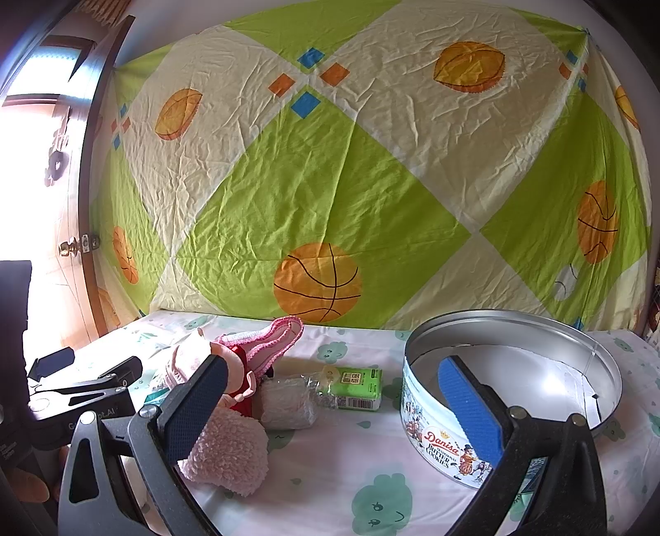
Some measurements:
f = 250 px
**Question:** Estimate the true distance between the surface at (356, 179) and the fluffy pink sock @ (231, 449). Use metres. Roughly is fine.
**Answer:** They're about 0.35 metres apart.

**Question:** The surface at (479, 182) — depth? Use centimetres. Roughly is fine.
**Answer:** I'd say 31 centimetres.

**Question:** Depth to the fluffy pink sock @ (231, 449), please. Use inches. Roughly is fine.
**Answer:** It's roughly 6 inches from the lens.

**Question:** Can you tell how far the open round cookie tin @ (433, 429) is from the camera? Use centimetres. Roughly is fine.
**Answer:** I'd say 16 centimetres.

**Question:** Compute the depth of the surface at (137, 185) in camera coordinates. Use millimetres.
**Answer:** It's 435 millimetres away.

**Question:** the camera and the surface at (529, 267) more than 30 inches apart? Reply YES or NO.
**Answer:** NO

